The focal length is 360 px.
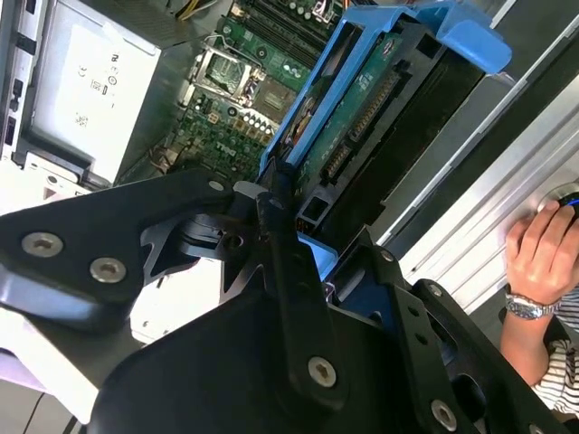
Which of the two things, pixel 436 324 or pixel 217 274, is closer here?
pixel 436 324

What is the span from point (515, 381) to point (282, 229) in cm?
7.3

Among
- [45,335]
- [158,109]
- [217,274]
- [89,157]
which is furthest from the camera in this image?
[217,274]

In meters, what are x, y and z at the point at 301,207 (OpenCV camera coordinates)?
(0.005, -0.003, 0.135)

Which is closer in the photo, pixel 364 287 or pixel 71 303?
pixel 71 303

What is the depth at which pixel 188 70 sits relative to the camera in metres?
0.372

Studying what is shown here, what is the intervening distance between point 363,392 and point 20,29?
0.319m

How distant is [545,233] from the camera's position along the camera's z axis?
0.458 m

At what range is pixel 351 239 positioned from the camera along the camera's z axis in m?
0.139

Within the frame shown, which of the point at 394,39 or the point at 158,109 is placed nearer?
the point at 394,39

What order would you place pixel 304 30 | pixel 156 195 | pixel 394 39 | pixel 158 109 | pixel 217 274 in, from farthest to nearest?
pixel 217 274
pixel 304 30
pixel 158 109
pixel 394 39
pixel 156 195

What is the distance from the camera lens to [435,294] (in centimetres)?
12.0

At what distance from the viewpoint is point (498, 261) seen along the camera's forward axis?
0.538 m

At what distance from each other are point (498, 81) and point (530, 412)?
0.279 meters

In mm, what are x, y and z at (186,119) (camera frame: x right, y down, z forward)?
(-122, -114, 431)

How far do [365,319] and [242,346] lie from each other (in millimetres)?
39

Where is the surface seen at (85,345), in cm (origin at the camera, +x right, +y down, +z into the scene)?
(-3.8, 2.4, 6.6)

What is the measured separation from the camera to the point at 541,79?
243mm

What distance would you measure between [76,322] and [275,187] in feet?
0.271

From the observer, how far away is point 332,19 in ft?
1.151

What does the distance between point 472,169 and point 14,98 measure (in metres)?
0.363

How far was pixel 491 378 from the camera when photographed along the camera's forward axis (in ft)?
0.306

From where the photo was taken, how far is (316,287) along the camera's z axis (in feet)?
0.285
